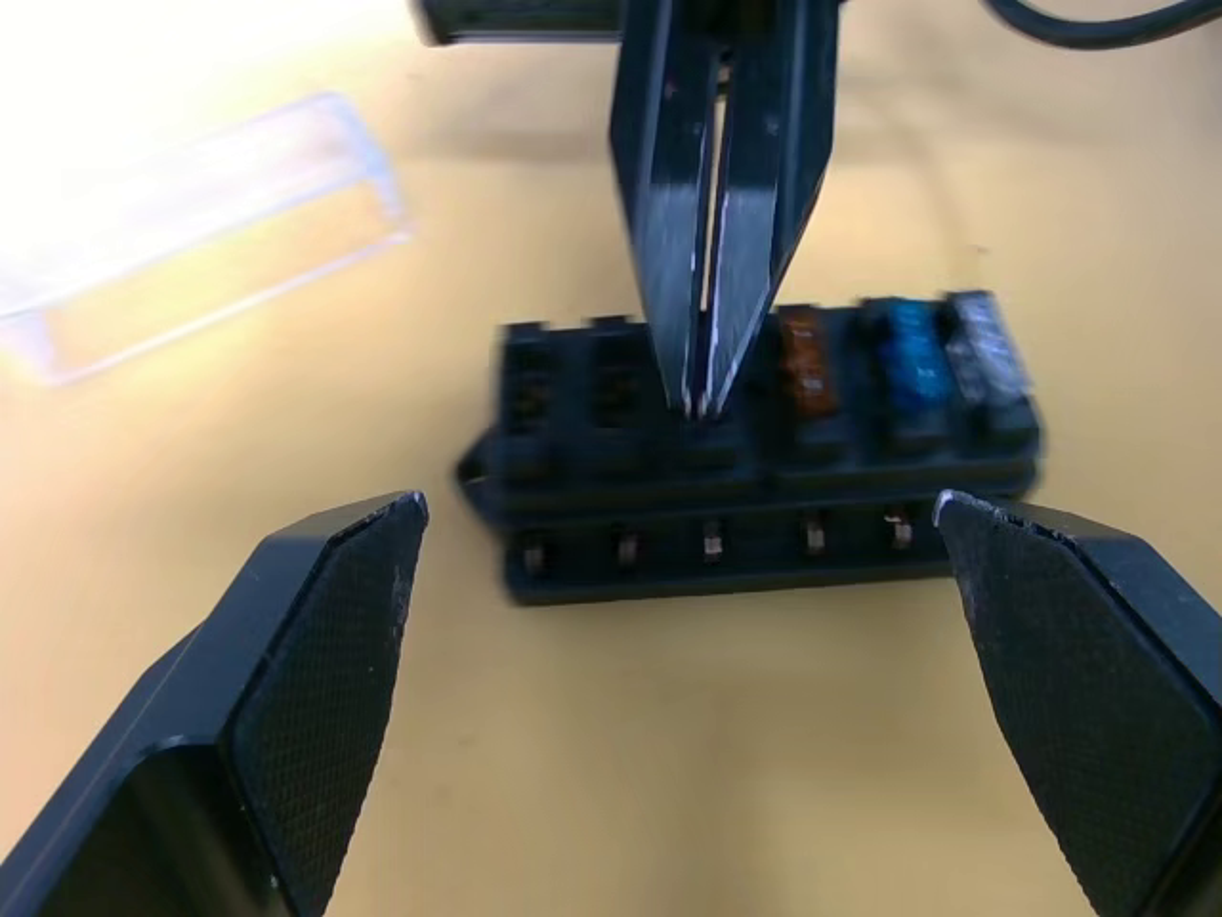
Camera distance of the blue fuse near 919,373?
Somewhere near 124 millimeters.

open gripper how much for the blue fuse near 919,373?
Best guess: 10 millimeters.

